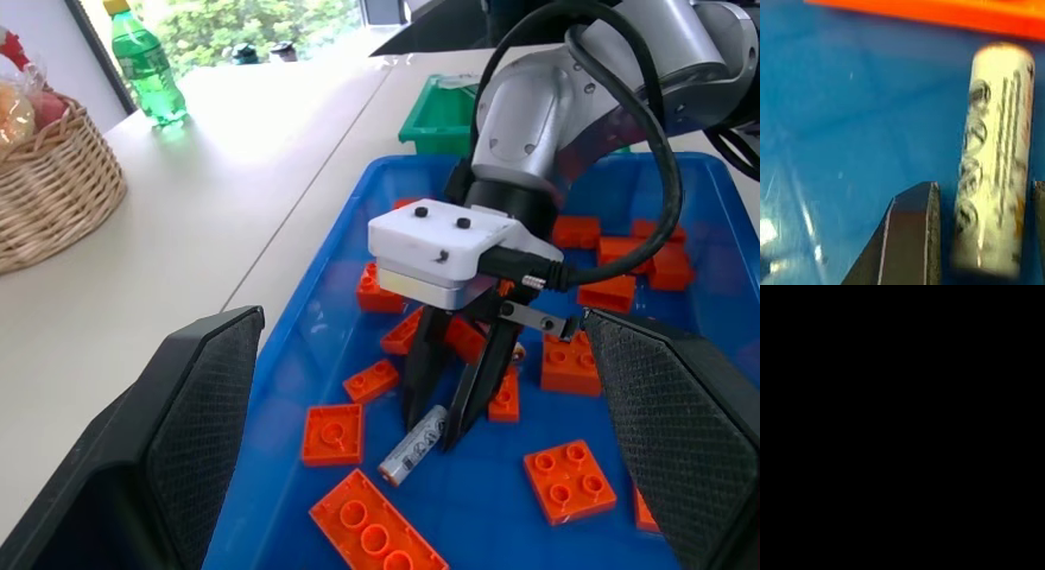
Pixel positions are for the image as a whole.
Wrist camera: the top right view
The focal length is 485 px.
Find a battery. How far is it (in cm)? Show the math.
Position in the image: (994, 155)
Endpoints: (960, 156), (1028, 162)
Apparent size = sqrt((1028 - 960)**2 + (162 - 156)**2) = 68 px
Actual size ~ 1.5 cm
Distance = focal length * actual size / apparent size = 485 * 1.5 / 68 = 10.7 cm
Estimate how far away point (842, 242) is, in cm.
10.6
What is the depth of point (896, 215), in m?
0.08
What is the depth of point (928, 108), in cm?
11.7
